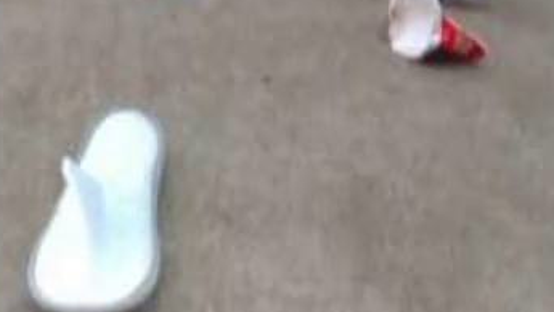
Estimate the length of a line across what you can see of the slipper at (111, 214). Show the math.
Physical size ≈ 9.2 cm
Edge pixels: (53, 212), (155, 216)
Size in pixels = √((155 - 53)² + (216 - 212)²) = 102 px
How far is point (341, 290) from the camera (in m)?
0.680
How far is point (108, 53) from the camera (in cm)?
97.6
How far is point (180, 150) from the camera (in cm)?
82.6
